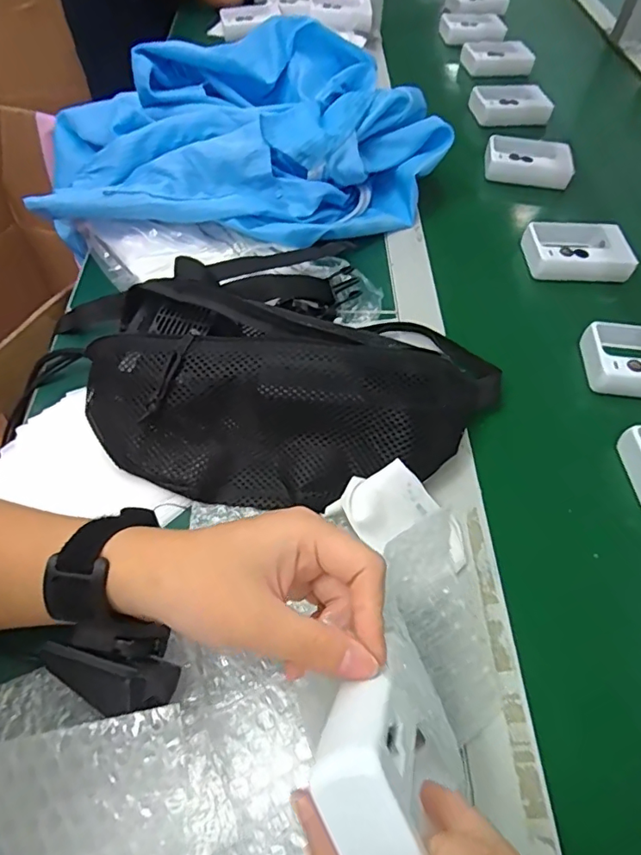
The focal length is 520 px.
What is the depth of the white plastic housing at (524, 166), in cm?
62.7
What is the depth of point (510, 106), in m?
0.694
